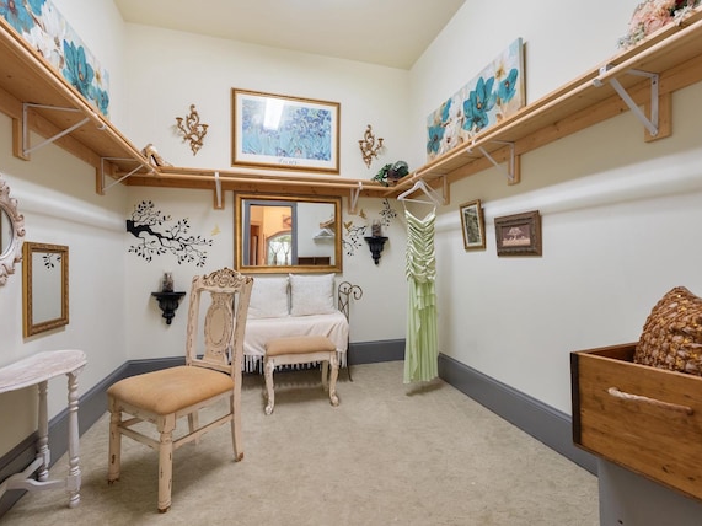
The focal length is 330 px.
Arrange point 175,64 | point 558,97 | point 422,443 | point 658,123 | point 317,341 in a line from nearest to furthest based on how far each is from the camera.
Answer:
1. point 658,123
2. point 558,97
3. point 422,443
4. point 317,341
5. point 175,64

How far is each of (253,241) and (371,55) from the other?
249 centimetres

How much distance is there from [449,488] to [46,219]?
275cm

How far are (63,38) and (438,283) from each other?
3.46 metres

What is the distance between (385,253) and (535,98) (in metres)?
2.17

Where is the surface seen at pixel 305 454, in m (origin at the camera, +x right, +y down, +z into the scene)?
(-0.28, 1.18, 2.03)

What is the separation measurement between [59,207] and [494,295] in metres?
3.08

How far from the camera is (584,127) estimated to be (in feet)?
5.97

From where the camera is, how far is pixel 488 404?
8.38ft

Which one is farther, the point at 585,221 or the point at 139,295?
the point at 139,295

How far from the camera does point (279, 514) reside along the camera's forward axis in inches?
60.7

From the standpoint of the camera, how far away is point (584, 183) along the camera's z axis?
1.83 meters

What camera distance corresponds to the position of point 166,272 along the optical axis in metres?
3.29

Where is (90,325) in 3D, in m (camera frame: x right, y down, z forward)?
(-1.95, 0.46, 2.50)

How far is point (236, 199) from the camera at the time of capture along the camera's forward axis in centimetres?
344

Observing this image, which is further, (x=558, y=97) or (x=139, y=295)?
(x=139, y=295)

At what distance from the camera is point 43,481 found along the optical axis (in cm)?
172

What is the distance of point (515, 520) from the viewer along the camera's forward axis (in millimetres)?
1456

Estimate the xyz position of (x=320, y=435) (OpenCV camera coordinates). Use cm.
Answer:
(-21, 118, 225)

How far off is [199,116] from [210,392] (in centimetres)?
285

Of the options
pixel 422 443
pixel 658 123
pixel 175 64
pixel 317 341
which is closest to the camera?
pixel 658 123

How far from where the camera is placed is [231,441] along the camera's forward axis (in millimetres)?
2191

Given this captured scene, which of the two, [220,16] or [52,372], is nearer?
[52,372]
